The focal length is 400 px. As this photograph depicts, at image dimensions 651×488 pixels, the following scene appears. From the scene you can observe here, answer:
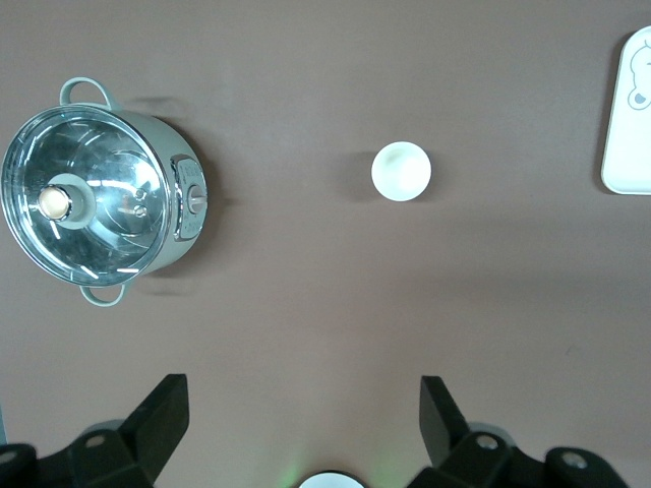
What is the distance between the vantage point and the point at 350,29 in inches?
22.32

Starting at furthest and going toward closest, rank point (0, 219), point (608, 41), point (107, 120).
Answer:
point (0, 219)
point (608, 41)
point (107, 120)

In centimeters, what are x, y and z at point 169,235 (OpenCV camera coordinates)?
(-21.3, -1.8, 52.7)

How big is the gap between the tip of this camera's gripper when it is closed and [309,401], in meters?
0.569

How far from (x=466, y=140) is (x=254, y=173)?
0.326 m

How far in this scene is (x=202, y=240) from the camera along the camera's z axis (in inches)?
25.83

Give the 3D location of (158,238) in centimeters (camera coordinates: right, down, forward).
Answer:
(-22.8, -1.3, 52.6)

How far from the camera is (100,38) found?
608 mm

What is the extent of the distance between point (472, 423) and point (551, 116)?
1.659 feet

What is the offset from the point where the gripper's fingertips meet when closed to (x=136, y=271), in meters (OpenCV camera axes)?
(-0.256, -0.030, 0.381)

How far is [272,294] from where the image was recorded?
66.1cm

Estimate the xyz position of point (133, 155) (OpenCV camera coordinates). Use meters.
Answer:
(-0.280, -0.134, 0.562)

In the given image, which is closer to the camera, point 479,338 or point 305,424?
point 479,338

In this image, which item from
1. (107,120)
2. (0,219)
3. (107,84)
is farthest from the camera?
(0,219)

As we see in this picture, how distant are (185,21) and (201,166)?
21.5 cm

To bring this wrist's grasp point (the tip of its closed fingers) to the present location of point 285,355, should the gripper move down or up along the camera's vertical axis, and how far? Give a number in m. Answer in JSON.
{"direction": "down", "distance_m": 0.123}

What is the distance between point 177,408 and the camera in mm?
143

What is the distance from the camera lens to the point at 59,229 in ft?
1.833

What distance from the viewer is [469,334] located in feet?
2.093

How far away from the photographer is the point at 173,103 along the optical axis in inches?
24.26

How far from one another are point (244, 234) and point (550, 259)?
1.581 ft

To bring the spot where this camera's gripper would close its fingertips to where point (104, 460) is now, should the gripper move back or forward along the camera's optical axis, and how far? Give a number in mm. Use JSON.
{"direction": "back", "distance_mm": 63}

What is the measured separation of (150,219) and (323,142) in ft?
0.928

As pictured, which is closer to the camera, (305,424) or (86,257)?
(86,257)

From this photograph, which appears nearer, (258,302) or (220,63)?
(220,63)

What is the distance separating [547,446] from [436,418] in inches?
27.26

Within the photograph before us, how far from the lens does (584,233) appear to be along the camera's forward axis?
58.7 centimetres
